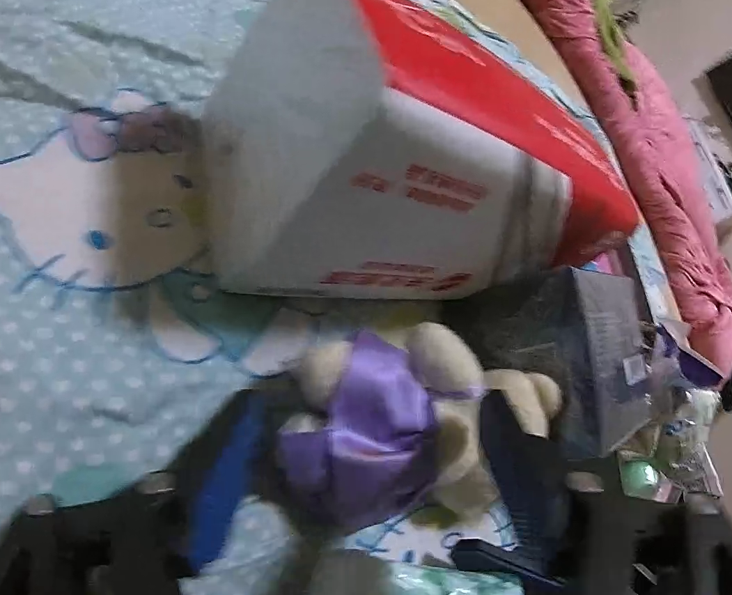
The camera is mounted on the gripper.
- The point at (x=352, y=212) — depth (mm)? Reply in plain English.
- The distance from the camera to the point at (x=352, y=212) is 95 mm.
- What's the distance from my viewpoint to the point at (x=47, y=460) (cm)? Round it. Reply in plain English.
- In camera coordinates, the point at (x=47, y=460) has a depth of 7 cm.
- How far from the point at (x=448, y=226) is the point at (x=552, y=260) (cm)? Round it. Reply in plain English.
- The 3D distance between the point at (x=552, y=260) and the point at (x=448, y=226) comes to 7 cm.
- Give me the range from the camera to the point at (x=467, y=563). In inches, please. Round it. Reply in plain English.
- The point at (x=467, y=563) appears at a camera distance of 5 in.
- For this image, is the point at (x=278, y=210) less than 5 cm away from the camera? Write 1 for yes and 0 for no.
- 0
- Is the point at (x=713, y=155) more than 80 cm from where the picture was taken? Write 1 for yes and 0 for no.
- 1
